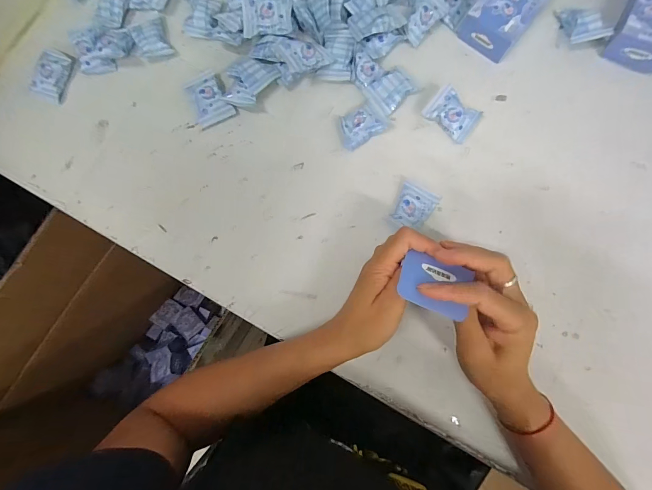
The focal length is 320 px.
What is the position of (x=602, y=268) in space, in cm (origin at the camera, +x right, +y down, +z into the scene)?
(30.7, 2.6, 35.8)

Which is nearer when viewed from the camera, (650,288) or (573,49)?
(650,288)

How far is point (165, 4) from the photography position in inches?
16.16

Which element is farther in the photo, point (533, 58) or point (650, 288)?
point (533, 58)

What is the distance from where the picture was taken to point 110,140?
39.4 centimetres

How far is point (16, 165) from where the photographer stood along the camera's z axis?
1.273 feet

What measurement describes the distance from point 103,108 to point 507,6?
0.494 metres

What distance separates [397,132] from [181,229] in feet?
0.911

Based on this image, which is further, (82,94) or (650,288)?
(82,94)

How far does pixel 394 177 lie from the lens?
1.228ft

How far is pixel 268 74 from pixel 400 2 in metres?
0.194

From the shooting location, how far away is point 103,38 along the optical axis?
393mm

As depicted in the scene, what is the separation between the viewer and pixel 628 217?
0.367 meters

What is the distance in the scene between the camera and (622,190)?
14.60 inches

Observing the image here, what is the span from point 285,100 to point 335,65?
7.2 cm

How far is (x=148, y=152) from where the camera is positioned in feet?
1.280

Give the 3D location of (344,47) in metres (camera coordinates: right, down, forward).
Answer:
(0.022, -0.236, 0.385)

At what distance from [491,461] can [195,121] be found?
49.3 centimetres

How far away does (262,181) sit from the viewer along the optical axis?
0.378 m

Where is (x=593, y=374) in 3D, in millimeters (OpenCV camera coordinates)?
(277, 133, 333)

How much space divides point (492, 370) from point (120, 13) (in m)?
0.573
